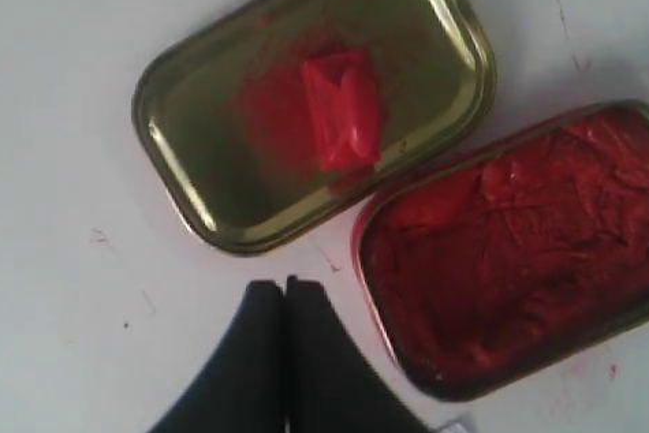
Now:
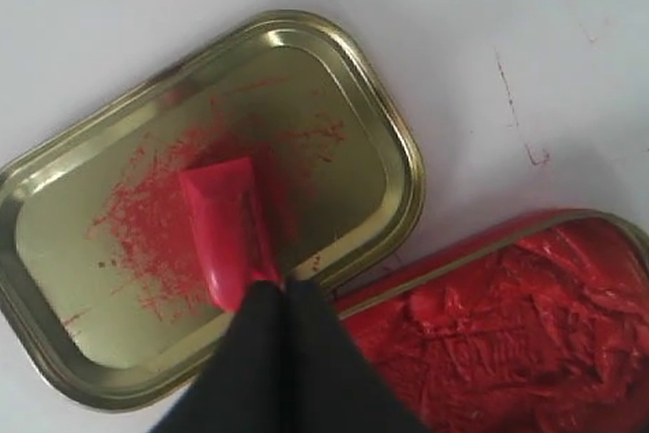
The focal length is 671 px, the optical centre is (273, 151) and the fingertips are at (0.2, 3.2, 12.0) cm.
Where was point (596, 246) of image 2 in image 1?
[627, 132]
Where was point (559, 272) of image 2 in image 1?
[597, 154]
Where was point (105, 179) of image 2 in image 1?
[236, 69]
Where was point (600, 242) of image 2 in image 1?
[631, 129]
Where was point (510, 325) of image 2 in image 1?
[555, 201]
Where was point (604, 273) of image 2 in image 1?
[633, 155]
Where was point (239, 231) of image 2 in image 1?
[352, 112]
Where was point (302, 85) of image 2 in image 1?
out of view
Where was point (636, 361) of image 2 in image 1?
out of view
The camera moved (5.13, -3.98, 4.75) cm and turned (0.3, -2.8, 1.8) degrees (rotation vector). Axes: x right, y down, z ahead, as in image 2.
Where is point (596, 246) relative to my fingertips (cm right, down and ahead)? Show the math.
Same point in image 1: (627, 132)
Lens distortion: small
Corrected for the turn = (627, 132) rotated by (-0.3, 2.8, -1.8) degrees = (669, 123)
Shift in y = 123 − 246 = -123 px
Pixels from centre = 123 − 151 = -28 px
Depth = (focal length × move down − pixels from centre × move ahead) ÷ shift = (671 × (-3.98) − (-28) × 4.75) ÷ (-123) = (-2670.58 − (-133)) ÷ (-123) = -2537.58 ÷ (-123) = 20.6 cm
Right of the camera ≈ 9.8 cm
Down from the camera ≈ 2.9 cm
Offset = (right, down, depth) − fingertips = (9.8, 2.9, 20.6) − (0.2, 3.2, 12.0) = (9.6, -0.3, 8.6) cm
If I closed now, would that point be between the fingertips? no
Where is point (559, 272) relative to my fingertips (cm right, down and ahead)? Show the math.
Same point in image 1: (597, 154)
Lens distortion: small
Corrected for the turn = (597, 154) rotated by (-0.3, 2.8, -1.8) degrees = (638, 147)
Shift in y = 147 − 272 = -125 px
Pixels from centre = 147 − 151 = -4 px
Depth = (focal length × move down − pixels from centre × move ahead) ÷ shift = (671 × (-3.98) − (-4) × 4.75) ÷ (-125) = (-2670.58 − (-19)) ÷ (-125) = -2651.58 ÷ (-125) = 21.2 cm
Right of the camera = (x − centre x) × depth ÷ focal length = (559 − 273) × 21.2 ÷ 671 = 9.0 cm
Down from the camera = (y − centre y) × depth ÷ focal length = (272 − 151) × 21.2 ÷ 671 = 3.8 cm
Offset = (right, down, depth) − fingertips = (9.0, 3.8, 21.2) − (0.2, 3.2, 12.0) = (8.8, 0.6, 9.2) cm
If I closed now, would that point be between the fingertips? no
